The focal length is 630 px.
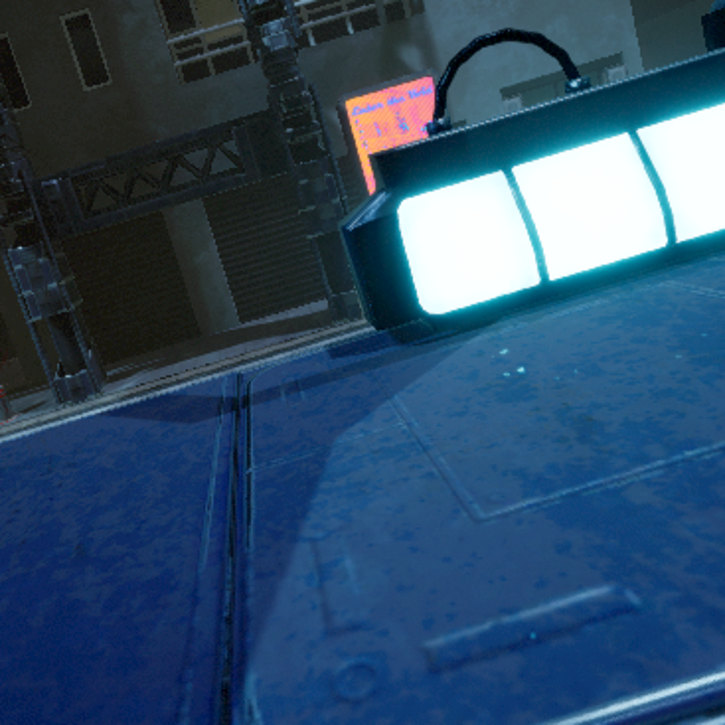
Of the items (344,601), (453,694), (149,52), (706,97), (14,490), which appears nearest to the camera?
(453,694)

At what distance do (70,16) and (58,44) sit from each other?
1.77ft

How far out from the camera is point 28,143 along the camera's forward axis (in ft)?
33.8

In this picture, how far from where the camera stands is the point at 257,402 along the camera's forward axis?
1.31 metres

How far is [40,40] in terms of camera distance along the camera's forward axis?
389 inches

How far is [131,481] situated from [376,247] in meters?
0.69

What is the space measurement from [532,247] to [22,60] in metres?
11.8

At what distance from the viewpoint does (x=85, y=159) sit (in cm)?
1057

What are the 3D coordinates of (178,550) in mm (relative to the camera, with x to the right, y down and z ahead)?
(-245, 242, 839)

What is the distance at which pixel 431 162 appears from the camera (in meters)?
1.34

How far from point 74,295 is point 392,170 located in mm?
9665

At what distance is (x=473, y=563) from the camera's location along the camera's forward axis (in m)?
0.69

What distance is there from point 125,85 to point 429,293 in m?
11.1

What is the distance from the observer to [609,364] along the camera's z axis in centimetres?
106

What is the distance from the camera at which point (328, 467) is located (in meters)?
0.96

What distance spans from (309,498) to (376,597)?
237 millimetres

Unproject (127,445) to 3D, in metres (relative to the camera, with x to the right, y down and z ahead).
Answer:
(-0.48, 0.17, 1.26)

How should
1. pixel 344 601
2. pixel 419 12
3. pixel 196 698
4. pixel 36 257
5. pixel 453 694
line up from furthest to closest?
pixel 419 12 > pixel 36 257 > pixel 344 601 > pixel 196 698 > pixel 453 694

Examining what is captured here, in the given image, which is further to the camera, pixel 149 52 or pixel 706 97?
pixel 149 52

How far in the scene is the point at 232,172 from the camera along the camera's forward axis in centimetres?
939

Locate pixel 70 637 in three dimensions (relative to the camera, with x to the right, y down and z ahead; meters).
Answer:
(-0.33, 0.31, 0.72)

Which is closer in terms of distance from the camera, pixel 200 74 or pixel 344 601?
pixel 344 601

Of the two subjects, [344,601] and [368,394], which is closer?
[344,601]
